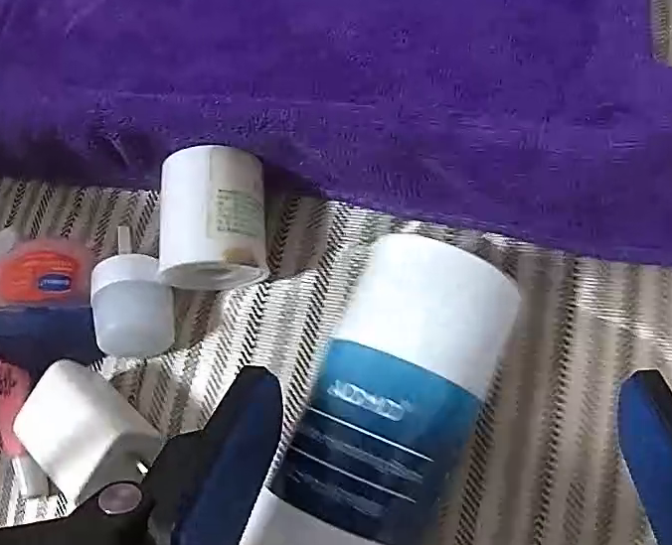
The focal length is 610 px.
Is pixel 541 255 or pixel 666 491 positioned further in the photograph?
pixel 541 255

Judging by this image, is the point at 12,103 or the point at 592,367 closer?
the point at 592,367

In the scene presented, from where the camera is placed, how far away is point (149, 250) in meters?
0.182

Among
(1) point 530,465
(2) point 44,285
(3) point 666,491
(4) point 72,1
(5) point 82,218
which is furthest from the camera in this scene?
(4) point 72,1

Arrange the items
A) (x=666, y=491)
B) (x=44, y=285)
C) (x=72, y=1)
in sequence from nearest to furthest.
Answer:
1. (x=666, y=491)
2. (x=44, y=285)
3. (x=72, y=1)

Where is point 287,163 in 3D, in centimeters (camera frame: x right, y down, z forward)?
(-1.3, -2.8, 15.4)

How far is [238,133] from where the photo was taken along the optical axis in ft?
0.487

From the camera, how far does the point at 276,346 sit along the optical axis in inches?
6.32

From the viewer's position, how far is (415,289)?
0.121 m

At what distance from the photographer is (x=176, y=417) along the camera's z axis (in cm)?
16.0

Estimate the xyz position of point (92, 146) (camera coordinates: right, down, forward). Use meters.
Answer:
(-0.074, -0.036, 0.171)

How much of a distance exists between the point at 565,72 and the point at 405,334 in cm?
10.0

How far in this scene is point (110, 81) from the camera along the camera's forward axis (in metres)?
0.209

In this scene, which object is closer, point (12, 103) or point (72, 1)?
point (12, 103)

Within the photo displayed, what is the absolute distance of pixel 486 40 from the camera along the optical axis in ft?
0.579

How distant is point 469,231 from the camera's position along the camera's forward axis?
158 mm

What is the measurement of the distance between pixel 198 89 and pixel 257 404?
126 mm

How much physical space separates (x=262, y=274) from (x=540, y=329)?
0.238 feet

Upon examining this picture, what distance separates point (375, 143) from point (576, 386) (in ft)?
0.246

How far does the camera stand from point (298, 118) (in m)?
0.140

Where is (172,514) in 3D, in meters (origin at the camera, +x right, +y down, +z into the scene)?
(-0.024, 0.033, 0.078)

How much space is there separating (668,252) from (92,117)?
0.519ft

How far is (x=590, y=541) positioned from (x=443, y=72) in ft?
0.449
